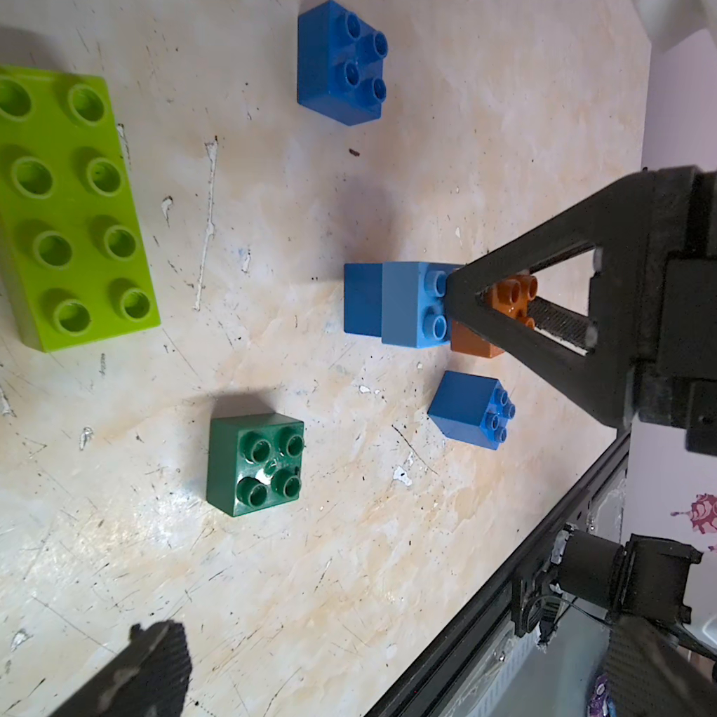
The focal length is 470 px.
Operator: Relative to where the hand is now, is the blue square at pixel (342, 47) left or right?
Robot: left
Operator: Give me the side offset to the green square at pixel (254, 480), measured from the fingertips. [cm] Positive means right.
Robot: -5.2
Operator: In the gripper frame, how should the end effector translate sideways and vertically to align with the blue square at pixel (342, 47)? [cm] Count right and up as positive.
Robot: (-2.0, 11.5)
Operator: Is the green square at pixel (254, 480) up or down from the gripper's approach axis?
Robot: down
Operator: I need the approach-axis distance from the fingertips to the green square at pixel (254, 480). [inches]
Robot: 3.2
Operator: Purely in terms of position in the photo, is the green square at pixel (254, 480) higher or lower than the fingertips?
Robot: higher
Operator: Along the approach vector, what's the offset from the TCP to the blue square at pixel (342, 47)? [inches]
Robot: 6.2
